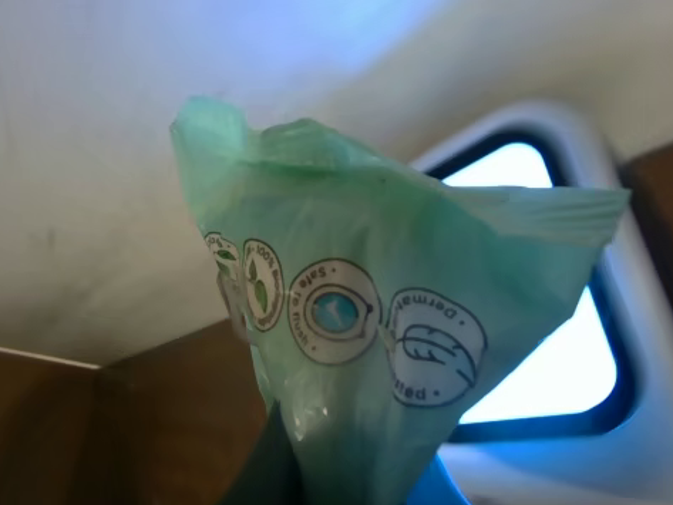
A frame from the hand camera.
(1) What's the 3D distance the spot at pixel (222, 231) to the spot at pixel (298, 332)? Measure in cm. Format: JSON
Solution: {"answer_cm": 2.4}
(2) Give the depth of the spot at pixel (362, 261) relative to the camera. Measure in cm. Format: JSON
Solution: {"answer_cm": 6.6}
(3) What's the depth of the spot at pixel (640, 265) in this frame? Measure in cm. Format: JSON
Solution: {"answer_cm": 11.3}
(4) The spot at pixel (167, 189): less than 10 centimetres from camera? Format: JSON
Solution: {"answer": false}
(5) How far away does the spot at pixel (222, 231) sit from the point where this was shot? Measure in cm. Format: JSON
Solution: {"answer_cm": 7.9}
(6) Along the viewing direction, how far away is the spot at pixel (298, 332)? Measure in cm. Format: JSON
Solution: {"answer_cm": 6.8}
